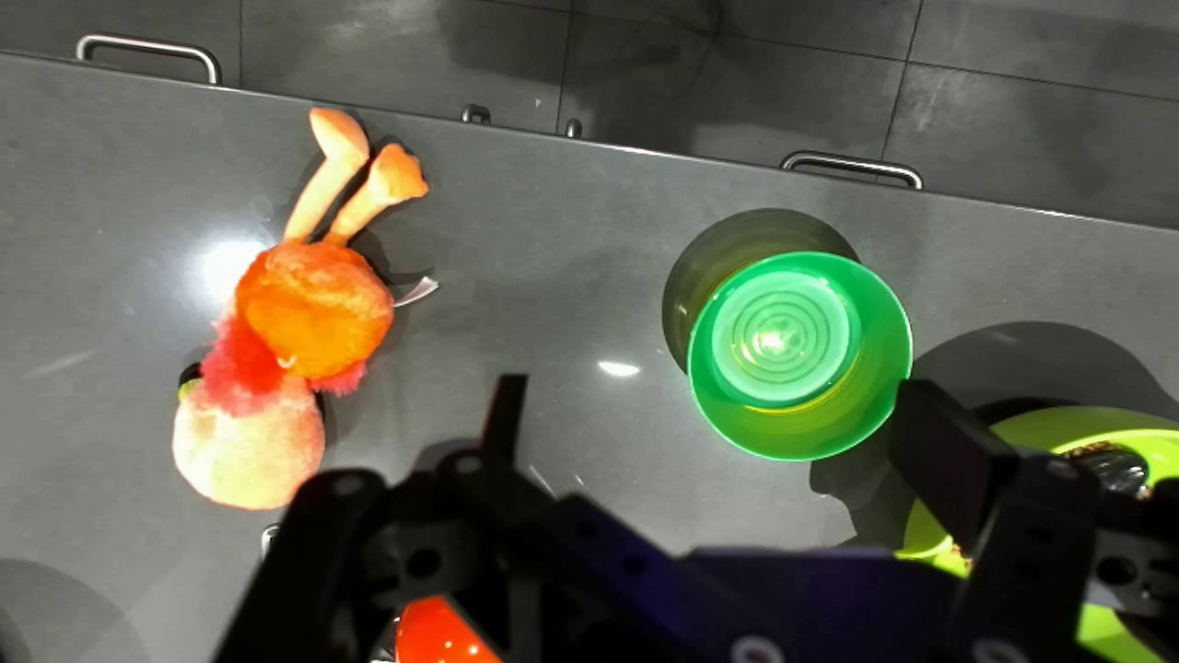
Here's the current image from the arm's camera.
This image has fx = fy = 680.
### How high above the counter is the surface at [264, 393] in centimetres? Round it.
7 cm.

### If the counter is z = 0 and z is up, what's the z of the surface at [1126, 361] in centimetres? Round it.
0 cm.

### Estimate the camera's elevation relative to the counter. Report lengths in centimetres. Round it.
41 cm.

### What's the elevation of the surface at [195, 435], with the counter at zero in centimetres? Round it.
7 cm.

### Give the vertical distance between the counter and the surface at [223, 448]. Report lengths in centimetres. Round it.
7 cm.

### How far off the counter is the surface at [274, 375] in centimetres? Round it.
7 cm.

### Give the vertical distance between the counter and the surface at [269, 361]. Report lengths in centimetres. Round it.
7 cm.

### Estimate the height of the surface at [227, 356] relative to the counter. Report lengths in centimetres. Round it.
7 cm.

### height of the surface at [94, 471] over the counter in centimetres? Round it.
0 cm.

